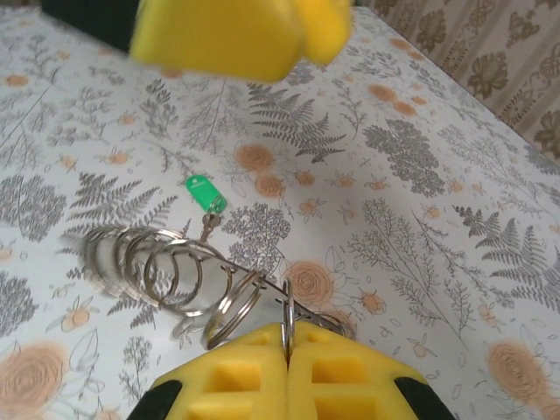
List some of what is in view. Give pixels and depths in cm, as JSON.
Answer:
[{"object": "green key", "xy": [204, 193], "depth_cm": 30.7}]

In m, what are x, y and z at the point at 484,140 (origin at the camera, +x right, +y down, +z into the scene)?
(0.270, -0.093, 0.453)

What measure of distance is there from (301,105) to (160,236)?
0.818ft

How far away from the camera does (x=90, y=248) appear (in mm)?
263

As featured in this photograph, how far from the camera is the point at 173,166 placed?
1.085ft

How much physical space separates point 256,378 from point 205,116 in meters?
0.353

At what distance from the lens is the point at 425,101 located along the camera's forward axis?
1.610ft

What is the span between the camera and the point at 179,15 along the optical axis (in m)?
0.073

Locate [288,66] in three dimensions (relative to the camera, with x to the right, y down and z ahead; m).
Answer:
(0.001, -0.038, 0.089)

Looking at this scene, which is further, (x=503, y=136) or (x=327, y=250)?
(x=503, y=136)

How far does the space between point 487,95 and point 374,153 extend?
0.288 metres

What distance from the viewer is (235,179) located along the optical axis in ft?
1.095

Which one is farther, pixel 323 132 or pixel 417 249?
pixel 323 132

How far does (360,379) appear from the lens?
6.8 centimetres

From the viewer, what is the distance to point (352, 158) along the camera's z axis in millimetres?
382

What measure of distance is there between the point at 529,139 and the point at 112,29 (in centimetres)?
58.4

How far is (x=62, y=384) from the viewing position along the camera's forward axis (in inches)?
8.11

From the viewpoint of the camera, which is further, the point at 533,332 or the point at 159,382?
the point at 533,332
